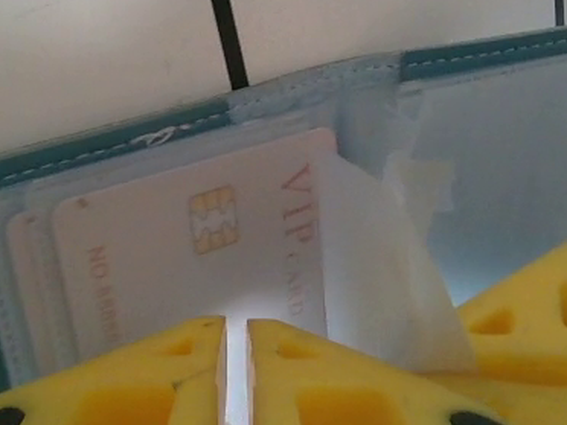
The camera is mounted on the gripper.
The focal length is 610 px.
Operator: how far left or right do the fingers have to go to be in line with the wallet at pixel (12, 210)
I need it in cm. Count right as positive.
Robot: -3.5
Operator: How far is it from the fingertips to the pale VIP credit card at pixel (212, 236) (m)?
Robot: 0.023
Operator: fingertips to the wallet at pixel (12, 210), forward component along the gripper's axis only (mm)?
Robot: 10
